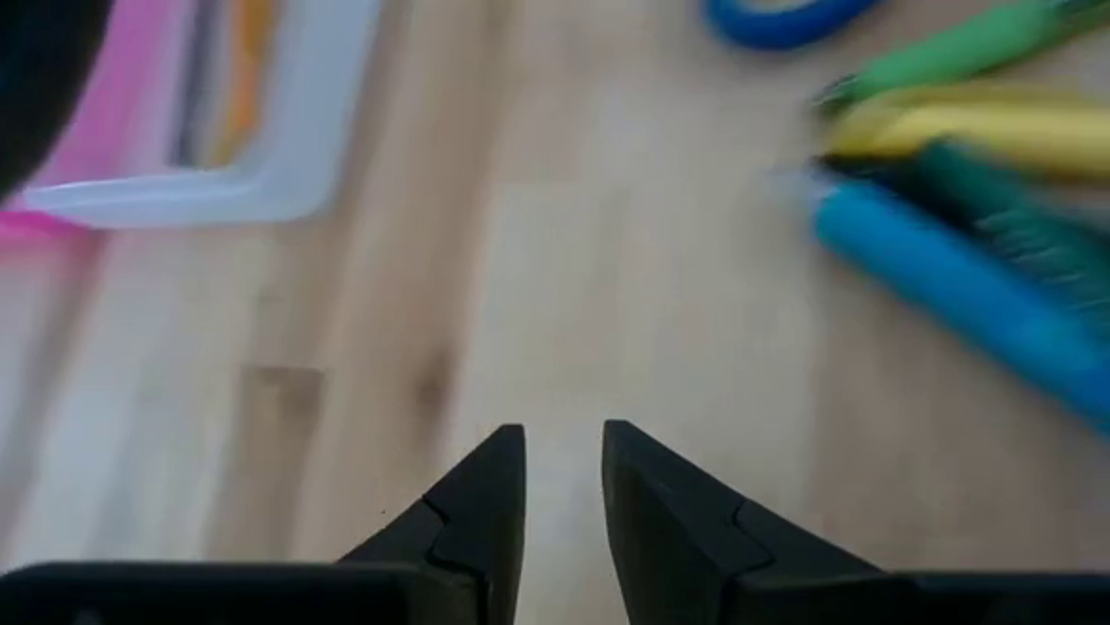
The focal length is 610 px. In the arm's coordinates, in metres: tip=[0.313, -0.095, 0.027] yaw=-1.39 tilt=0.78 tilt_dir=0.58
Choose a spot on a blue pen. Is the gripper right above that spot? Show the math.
Blue pen: at (986, 301)
Going straight down, the gripper lands at: (611, 480)
Offset right in the image ≈ 0.076 m
Offset up in the image ≈ 0.027 m
Image right, in the arm's axes = (cos(yaw), sin(yaw)) = (cos(-1.39), sin(-1.39)) = (0.180, -0.984)
Image up, in the arm's axes = (-sin(yaw), cos(yaw)) = (0.984, 0.180)
Move = offset right × image right + offset up × image up = 0.076 × (0.180, -0.984) + 0.027 × (0.984, 0.180) = (0.040, -0.070) m
New position = tip + move = (0.313, -0.095) + (0.040, -0.070) = (0.353, -0.165) m
Length of the move = √(0.040² + (-0.070)²) = 0.081 m
Lined up (within 0.02 m)? 0.081 ≥ 0.02, so no
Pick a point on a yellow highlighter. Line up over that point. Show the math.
Yellow highlighter: at (1041, 129)
Going straight down, the gripper lands at: (611, 480)
Offset right in the image ≈ 0.092 m
Offset up in the image ≈ 0.060 m
Image right, in the arm's axes = (cos(yaw), sin(yaw)) = (cos(-1.39), sin(-1.39)) = (0.180, -0.984)
Image up, in the arm's axes = (-sin(yaw), cos(yaw)) = (0.984, 0.180)
Move = offset right × image right + offset up × image up = 0.092 × (0.180, -0.984) + 0.060 × (0.984, 0.180) = (0.076, -0.080) m
New position = tip + move = (0.313, -0.095) + (0.076, -0.080) = (0.389, -0.175) m
Length of the move = √(0.076² + (-0.080)²) = 0.110 m
Already lined up (within 0.02 m)? 0.110 ≥ 0.02, so no
